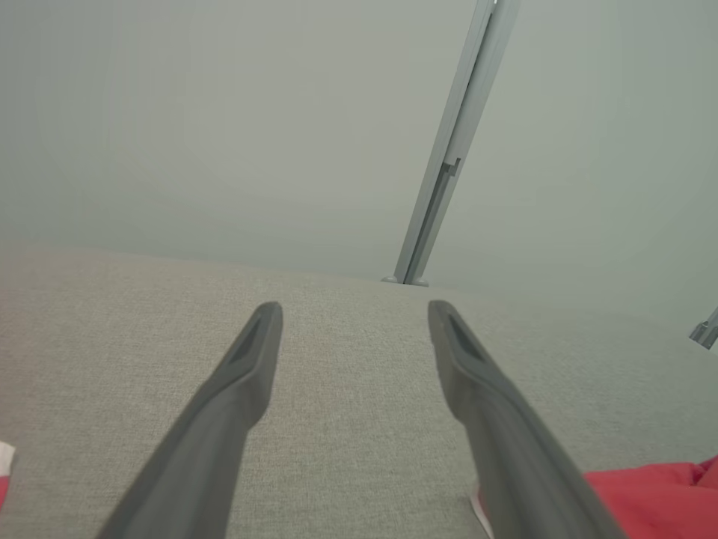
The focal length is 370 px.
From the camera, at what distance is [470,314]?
0.417 m

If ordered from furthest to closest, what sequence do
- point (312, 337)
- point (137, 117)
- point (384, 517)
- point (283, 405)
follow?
point (137, 117) → point (312, 337) → point (283, 405) → point (384, 517)

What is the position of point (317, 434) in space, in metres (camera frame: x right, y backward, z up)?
(-0.025, -0.223, -0.099)

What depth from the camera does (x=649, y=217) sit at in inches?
32.88

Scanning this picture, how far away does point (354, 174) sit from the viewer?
66.7 centimetres

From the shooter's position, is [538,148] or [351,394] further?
[538,148]

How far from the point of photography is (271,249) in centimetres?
70.4

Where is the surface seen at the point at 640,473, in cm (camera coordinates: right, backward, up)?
(18.0, -23.0, -13.1)

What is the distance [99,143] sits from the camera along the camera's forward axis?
0.557m

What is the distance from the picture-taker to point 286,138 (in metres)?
0.614

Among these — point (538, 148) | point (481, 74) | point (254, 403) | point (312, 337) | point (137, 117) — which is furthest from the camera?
point (538, 148)

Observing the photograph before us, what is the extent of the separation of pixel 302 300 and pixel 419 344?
0.119 metres

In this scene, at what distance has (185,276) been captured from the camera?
36.1 cm

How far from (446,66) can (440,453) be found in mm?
605

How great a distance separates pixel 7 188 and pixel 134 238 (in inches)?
7.71

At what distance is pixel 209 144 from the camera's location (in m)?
0.593

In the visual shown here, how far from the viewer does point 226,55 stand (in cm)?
53.9

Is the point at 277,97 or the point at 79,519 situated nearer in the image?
the point at 79,519

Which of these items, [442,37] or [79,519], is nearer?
[79,519]

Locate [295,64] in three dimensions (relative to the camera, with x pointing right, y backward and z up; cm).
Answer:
(-9.9, -56.4, 32.2)

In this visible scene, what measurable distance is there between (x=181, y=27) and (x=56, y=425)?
54.4 centimetres

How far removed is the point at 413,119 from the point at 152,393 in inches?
23.03

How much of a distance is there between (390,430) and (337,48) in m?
0.561
